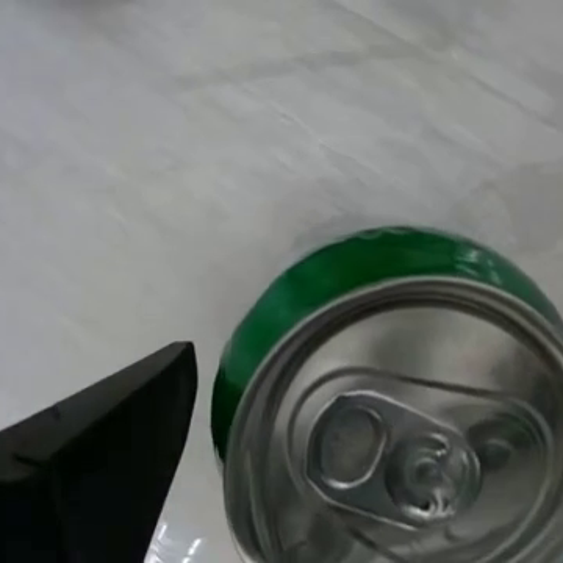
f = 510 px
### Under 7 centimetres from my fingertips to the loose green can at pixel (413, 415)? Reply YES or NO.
YES

